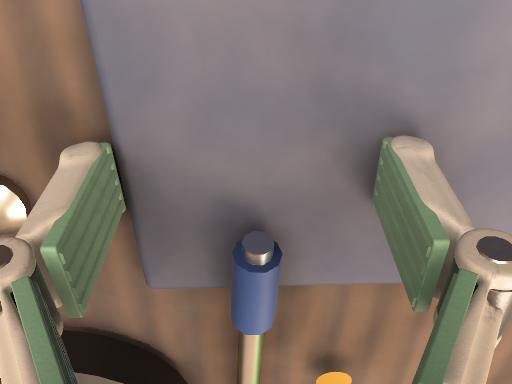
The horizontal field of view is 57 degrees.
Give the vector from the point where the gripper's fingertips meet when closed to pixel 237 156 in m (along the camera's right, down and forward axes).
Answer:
(-0.003, -0.009, 0.002)

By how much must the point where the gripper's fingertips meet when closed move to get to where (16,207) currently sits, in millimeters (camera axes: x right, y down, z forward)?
(-74, 6, 14)

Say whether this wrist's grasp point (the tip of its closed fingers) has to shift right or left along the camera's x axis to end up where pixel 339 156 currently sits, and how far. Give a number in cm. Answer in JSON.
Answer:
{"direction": "right", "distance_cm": 2.7}

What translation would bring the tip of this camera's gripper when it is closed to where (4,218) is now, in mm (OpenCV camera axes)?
(-78, 10, 14)

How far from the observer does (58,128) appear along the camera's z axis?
0.140m

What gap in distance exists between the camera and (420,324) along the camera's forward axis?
0.659 feet

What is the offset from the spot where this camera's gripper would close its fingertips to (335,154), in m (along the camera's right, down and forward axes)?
(0.026, -0.010, 0.002)

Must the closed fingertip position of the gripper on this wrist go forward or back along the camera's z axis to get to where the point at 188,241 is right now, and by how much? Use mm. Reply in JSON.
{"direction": "forward", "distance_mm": 22}

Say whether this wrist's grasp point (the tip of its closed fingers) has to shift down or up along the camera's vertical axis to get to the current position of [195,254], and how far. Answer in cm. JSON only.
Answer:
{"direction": "down", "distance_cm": 2.3}

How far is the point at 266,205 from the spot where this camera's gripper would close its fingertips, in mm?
15

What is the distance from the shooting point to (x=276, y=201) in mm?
148

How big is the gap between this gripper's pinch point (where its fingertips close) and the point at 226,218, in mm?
20

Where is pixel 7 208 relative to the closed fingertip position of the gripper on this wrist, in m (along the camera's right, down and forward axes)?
(-0.076, 0.007, 0.012)

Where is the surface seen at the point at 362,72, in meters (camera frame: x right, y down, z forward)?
(0.028, -0.031, 0.123)

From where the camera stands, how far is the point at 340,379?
0.208 m

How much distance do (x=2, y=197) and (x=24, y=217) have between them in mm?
10

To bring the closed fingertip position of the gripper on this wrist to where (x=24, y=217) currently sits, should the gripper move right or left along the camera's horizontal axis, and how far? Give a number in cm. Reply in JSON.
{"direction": "left", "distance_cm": 7.4}

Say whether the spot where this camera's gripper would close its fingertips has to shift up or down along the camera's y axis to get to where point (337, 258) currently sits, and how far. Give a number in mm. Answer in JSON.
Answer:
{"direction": "down", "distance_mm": 25}

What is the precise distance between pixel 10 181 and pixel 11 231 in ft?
0.061
